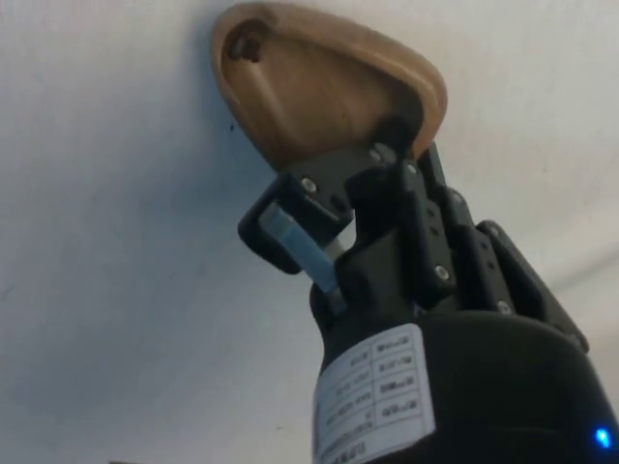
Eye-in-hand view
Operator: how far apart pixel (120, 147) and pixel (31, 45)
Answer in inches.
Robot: Estimated: 2.2 in.
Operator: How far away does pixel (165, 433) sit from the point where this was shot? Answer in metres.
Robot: Depth: 0.409 m.
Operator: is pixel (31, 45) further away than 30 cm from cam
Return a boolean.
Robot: False
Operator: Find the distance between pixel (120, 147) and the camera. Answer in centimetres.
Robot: Roughly 27.6 cm from the viewpoint.
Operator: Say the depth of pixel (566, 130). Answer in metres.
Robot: Depth: 0.322 m.
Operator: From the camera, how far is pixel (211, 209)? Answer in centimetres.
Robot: Roughly 30.6 cm from the viewpoint.
